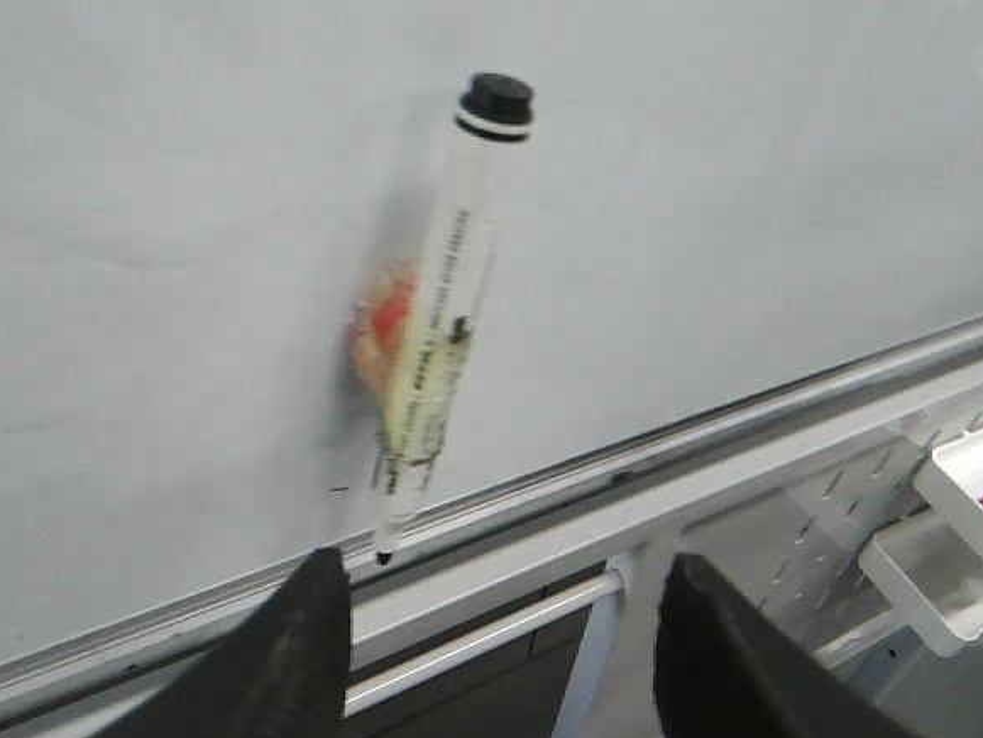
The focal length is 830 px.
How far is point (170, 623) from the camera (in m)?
0.241
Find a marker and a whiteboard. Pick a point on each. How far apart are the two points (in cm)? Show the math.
Marker: at (494, 114), depth ≈ 15.8 cm
Whiteboard: at (772, 190), depth ≈ 25.1 cm
Difference across the image ≈ 8.1 cm
Depth difference = 25.1 - 15.8 = 9.3 cm
Distance = sqrt(difference across the image^2 + depth difference^2) = sqrt(8.1^2 + 9.3^2) = 12.3 cm
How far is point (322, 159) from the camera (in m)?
0.171
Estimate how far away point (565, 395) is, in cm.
26.7
